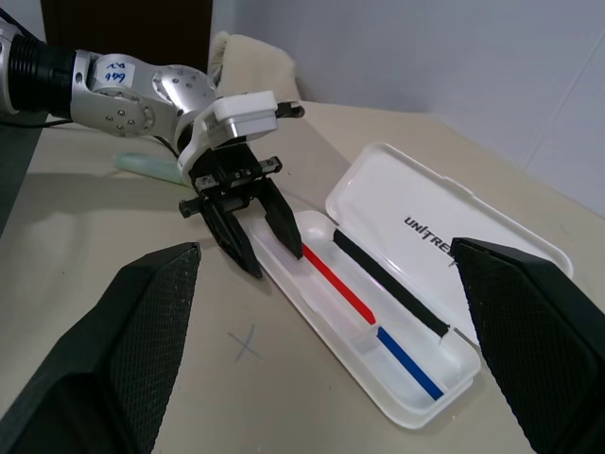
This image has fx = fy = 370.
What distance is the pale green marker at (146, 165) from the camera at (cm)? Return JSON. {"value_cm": 37.2}
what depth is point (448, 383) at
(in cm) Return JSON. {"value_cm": 24.0}
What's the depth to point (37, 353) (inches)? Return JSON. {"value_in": 8.0}
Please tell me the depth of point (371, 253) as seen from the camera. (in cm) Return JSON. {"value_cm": 32.6}
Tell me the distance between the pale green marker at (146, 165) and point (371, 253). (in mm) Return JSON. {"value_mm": 236}
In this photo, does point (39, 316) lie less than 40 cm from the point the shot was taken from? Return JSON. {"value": true}
